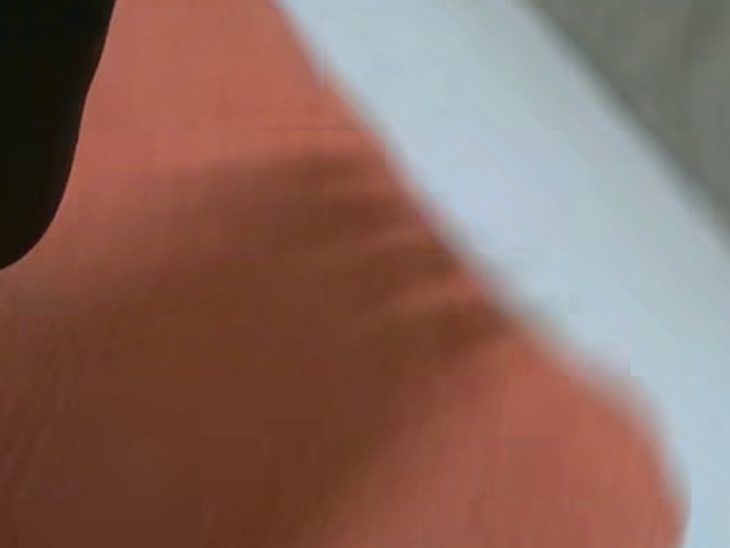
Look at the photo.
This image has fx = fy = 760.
Range to the point at (332, 161)? Roughly is fine.
29 cm
camera to the point at (527, 297) distance pls
Roughly is fine.
31 cm
the depth at the point at (585, 68)? Roughly is fine.
61 cm
At what distance from the camera does the point at (182, 516) appear? Roughly is fine.
18 cm
how far apart the point at (550, 92) and the point at (527, 297)
Roughly is fine.
24 cm
Which is nearest the camera out of the point at (550, 92) and the point at (202, 453)?
The point at (202, 453)
Along the viewing direction, how far away is the point at (303, 159)? Roughly is fine.
28 cm
